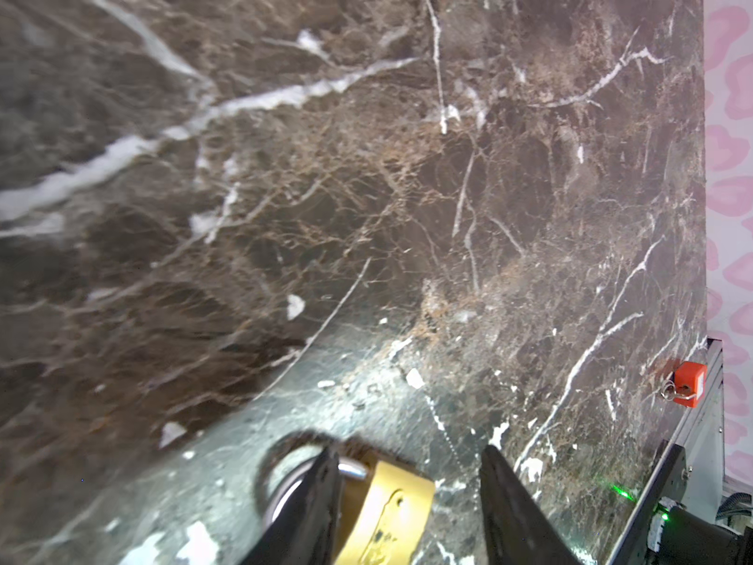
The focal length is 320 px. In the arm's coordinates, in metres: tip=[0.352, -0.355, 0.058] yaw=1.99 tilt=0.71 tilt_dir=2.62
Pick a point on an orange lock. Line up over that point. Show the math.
Orange lock: at (691, 371)
Where the gripper would land: (338, 404)
Gap right in the picture ≈ 0.440 m
Gap up in the picture ≈ -0.070 m (measured in the arm's xy plane; from this camera angle, the point appears above the landing spot)
Picture right, in the arm's axes = (cos(yaw), sin(yaw)) = (cos(1.99), sin(1.99)) = (-0.407, 0.913)
Picture up, in the arm's axes = (-sin(yaw), cos(yaw)) = (-0.913, -0.407)
Move = gap right × picture right + gap up × picture up = 0.440 × (-0.407, 0.913) + (-0.070) × (-0.913, -0.407) = (-0.115, 0.430) m
New position = tip + move = (0.352, -0.355) + (-0.115, 0.430) = (0.237, 0.075) m
Distance to move = √((-0.115)² + 0.430²) = 0.445 m
Lined up already (within 0.02 m)? 0.445 ≥ 0.02, so no
